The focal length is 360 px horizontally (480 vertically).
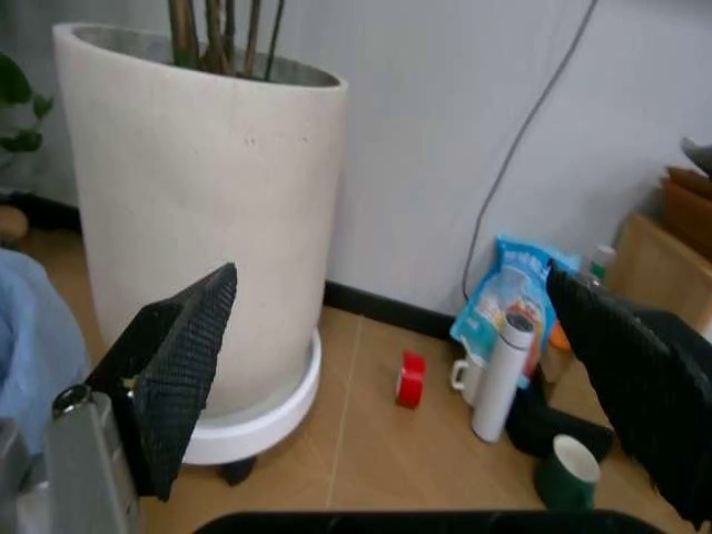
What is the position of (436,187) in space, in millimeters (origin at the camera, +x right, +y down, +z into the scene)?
(221, -163, 941)

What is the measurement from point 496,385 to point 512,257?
10.02 inches

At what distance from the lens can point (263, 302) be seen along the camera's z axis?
52.1 centimetres

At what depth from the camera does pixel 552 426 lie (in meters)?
0.759

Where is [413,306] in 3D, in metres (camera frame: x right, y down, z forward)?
(0.178, 0.077, 1.049)

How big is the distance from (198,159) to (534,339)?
73.0cm

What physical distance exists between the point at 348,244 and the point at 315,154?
0.536m

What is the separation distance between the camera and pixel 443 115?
884 mm

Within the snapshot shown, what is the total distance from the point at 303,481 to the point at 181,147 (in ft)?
1.584

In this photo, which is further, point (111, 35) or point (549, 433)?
point (549, 433)

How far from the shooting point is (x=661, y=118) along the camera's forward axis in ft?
2.681

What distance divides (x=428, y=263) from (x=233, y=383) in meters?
0.622

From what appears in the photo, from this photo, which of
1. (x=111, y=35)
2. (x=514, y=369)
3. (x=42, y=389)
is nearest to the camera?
(x=42, y=389)

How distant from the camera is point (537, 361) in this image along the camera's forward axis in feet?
2.674

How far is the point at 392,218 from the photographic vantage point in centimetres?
98.4

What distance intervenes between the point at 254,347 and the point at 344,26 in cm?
62.1

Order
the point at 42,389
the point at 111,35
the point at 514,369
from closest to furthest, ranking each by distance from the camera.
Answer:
the point at 42,389 → the point at 111,35 → the point at 514,369

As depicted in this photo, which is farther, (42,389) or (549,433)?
(549,433)

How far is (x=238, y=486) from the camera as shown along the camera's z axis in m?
0.639

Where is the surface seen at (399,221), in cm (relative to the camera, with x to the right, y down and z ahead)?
(13.1, -10.0, 98.3)

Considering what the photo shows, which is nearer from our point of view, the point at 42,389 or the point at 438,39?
the point at 42,389

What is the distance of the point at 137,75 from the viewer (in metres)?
0.391

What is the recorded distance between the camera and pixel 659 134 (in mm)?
827
